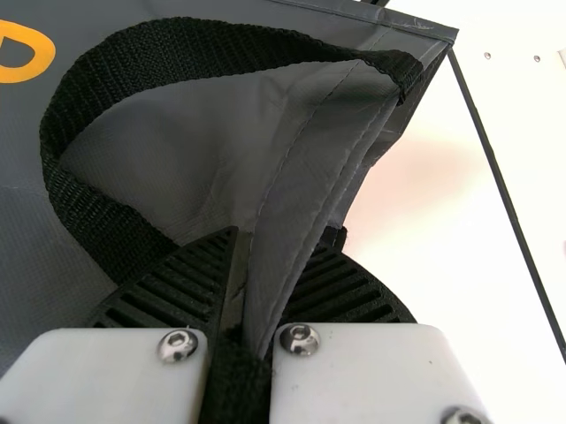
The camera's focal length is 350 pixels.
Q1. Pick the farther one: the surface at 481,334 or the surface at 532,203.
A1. the surface at 532,203

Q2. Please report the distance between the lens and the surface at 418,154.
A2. around 44.4cm

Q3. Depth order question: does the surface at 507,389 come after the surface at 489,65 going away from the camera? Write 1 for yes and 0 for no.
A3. 0

